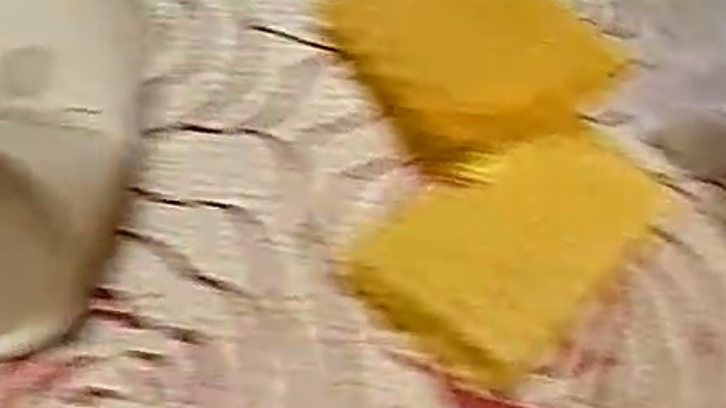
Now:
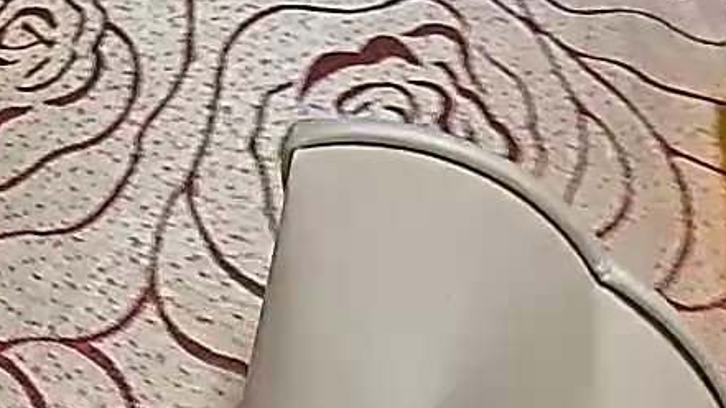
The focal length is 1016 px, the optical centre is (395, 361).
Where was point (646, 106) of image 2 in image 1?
out of view
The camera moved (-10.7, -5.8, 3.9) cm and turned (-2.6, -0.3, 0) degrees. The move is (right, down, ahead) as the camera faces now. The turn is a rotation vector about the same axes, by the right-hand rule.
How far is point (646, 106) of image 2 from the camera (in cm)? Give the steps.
In image 1: out of view, so can't triangulate
Depth: about 24.7 cm
